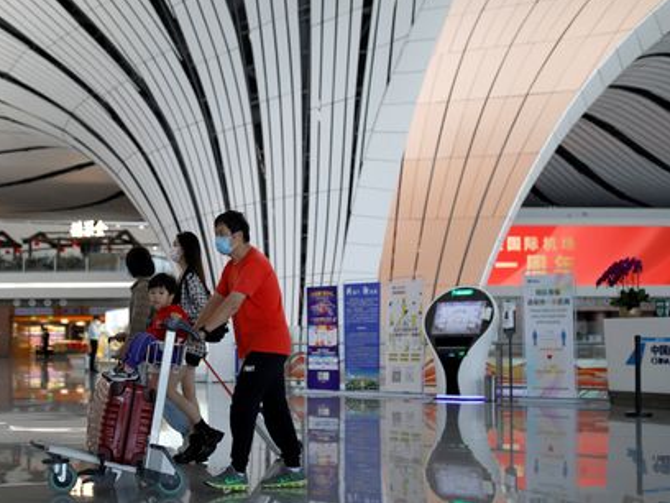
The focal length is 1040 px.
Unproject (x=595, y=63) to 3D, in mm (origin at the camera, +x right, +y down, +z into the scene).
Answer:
(5108, -3708, 21391)

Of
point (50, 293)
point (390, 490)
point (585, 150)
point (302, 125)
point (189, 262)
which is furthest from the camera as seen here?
point (50, 293)

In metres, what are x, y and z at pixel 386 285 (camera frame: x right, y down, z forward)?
(0.80, 0.53, 16.44)

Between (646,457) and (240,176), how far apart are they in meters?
14.5

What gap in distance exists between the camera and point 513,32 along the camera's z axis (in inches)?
913

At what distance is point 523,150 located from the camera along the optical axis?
854 inches

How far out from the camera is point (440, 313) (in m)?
15.4

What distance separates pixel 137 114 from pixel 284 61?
439cm

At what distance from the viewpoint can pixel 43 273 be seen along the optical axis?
49.3 m

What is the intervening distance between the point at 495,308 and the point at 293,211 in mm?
6580

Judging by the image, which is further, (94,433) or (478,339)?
(478,339)

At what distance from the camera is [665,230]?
4100 cm

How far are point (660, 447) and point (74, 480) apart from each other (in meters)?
4.72

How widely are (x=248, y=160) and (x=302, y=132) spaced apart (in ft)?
4.54

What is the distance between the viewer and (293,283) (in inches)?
837

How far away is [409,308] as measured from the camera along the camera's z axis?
16.1 meters

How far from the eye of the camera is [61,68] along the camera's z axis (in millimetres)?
21482

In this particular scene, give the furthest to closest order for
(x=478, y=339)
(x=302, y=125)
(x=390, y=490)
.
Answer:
(x=302, y=125) → (x=478, y=339) → (x=390, y=490)

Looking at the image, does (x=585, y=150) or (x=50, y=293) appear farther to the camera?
(x=50, y=293)

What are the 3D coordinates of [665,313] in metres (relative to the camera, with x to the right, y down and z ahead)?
(5.04, 0.96, 16.52)

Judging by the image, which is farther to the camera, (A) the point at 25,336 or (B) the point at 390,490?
(A) the point at 25,336

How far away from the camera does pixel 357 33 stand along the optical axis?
60.3 feet

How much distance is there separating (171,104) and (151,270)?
14.9 m
